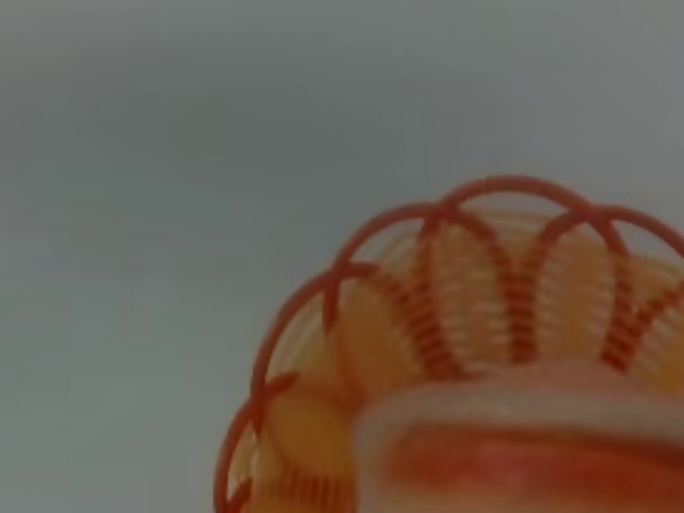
The camera's distance to pixel (x=531, y=8) comes out to 0.39 meters.
Pixel (x=105, y=462) lies at roughly 0.33 meters from the camera.
From the lens, pixel (x=447, y=234) is about 0.36 meters away.
